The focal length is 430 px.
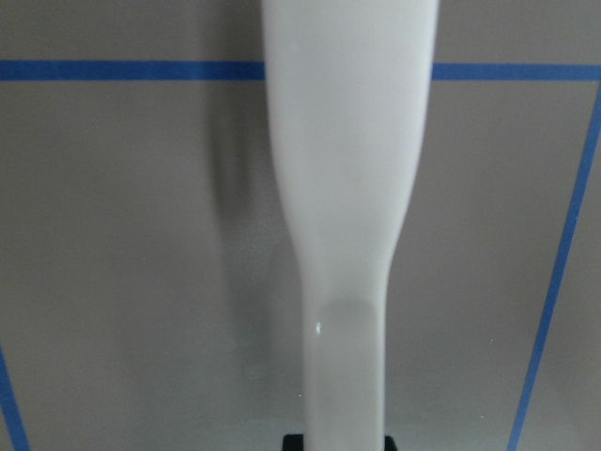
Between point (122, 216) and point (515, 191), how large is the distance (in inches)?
10.30

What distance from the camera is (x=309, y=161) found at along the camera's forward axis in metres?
0.138

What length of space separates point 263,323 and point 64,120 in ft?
0.576

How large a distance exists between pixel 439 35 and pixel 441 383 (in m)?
0.267

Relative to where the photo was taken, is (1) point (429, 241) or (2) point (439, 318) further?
(2) point (439, 318)

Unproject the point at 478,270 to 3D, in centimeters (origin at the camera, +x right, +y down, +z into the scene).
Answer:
(13.2, 3.4, 32.4)

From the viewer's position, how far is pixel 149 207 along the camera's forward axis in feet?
0.847

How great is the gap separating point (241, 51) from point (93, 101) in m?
0.083

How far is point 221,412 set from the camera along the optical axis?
324 mm

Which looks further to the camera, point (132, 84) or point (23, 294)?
point (23, 294)

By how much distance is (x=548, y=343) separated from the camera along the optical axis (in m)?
0.367

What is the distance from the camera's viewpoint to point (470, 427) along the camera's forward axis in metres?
0.386

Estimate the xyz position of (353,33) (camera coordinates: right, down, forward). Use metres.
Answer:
(0.016, -0.058, 0.131)

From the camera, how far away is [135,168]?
24.8cm

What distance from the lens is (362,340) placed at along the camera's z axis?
0.491 ft

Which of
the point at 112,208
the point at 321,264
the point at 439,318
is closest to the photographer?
the point at 321,264

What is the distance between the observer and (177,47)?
9.04 inches

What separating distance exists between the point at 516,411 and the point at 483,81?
0.966 feet

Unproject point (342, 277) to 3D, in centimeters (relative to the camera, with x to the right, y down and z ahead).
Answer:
(1.4, 1.8, 14.6)

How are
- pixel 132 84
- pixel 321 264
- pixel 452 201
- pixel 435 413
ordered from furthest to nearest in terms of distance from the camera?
pixel 435 413 → pixel 452 201 → pixel 132 84 → pixel 321 264

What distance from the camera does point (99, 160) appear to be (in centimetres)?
24.2

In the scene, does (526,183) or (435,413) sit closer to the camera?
(526,183)

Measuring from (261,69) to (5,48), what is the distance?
5.04 inches
